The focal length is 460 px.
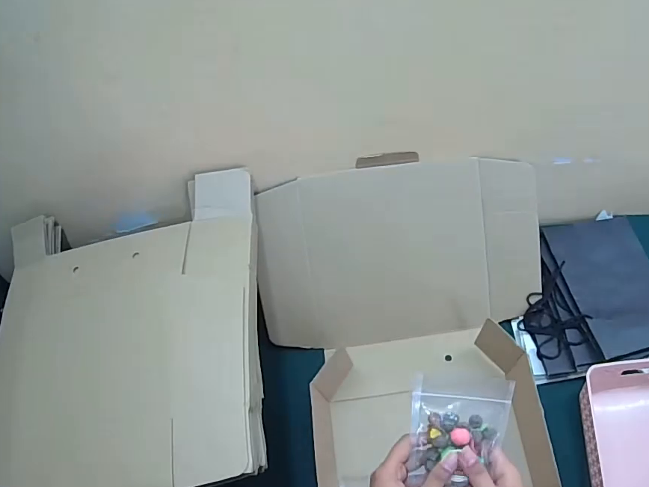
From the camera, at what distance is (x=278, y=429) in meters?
0.674

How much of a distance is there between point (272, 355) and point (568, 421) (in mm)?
520

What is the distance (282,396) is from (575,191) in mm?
666

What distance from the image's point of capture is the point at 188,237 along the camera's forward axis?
2.244 feet

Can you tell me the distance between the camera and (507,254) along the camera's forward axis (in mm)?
742

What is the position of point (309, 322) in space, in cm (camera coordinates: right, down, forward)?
(-2.7, 13.6, 79.9)

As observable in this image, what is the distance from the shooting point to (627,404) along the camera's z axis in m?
0.577

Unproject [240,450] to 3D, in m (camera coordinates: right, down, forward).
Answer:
(-0.105, 0.225, 0.475)

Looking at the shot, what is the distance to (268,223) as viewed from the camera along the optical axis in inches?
30.47

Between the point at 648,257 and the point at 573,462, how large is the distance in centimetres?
46.3

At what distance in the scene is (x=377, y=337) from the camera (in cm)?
79.0

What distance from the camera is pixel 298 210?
0.770 metres

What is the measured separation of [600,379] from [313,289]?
0.506 metres

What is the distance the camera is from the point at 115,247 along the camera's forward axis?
2.299 feet

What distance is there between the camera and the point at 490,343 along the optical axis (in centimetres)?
69.0

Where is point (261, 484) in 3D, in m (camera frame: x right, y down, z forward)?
(-0.108, 0.339, 0.599)
